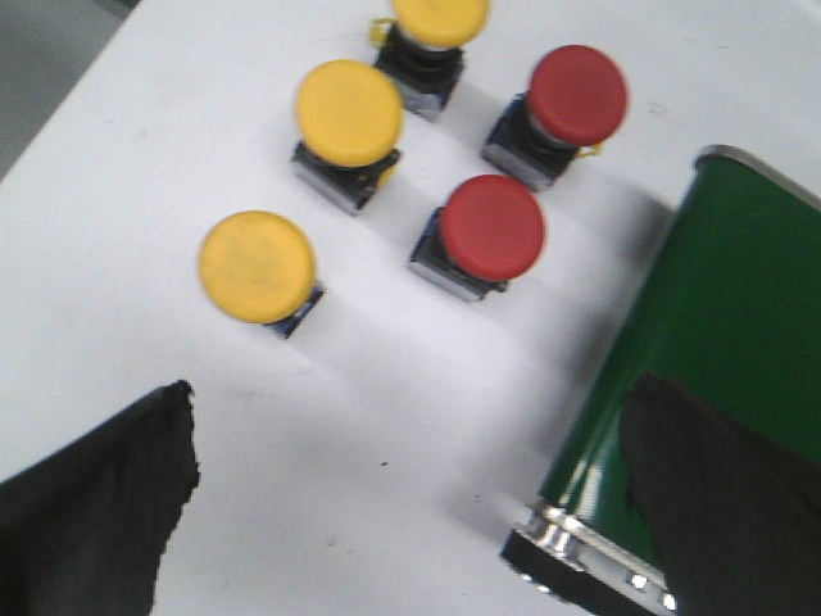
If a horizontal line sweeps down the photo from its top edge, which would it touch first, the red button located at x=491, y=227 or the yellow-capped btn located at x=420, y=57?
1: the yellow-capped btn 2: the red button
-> 1
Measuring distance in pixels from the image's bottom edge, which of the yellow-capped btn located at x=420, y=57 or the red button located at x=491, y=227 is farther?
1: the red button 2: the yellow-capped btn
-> 2
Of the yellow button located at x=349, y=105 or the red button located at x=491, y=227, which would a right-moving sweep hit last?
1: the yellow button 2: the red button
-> 2
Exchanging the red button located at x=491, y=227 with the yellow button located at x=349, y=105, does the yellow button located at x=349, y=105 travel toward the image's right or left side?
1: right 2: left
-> 1
